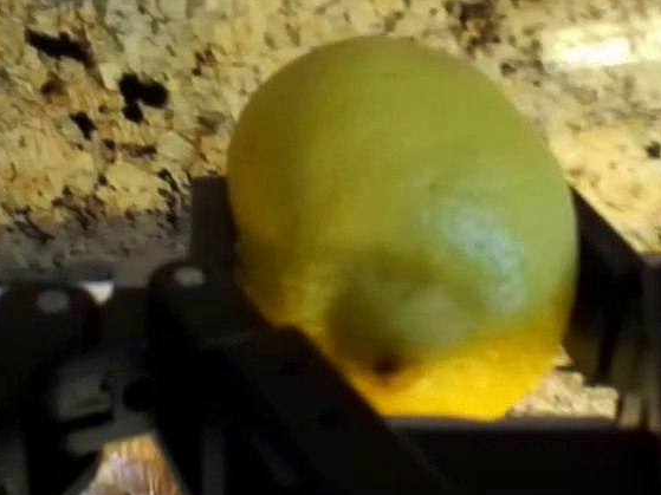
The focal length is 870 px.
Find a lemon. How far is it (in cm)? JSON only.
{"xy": [402, 201], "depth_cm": 12.6}
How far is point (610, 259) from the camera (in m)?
0.134
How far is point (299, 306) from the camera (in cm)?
13.1
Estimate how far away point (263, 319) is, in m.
0.113
